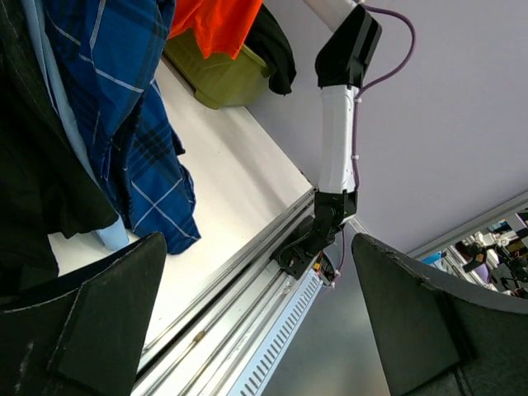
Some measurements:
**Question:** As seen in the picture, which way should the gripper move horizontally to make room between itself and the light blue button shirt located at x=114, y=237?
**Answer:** Right.

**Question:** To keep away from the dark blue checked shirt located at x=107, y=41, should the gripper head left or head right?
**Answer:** Right.

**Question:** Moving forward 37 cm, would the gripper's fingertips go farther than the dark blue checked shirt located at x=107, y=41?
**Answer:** Yes.

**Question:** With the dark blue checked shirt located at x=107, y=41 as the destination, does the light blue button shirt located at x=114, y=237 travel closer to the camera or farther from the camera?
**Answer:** Closer.

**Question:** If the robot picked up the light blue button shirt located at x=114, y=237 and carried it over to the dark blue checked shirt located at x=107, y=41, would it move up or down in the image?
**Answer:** Up.

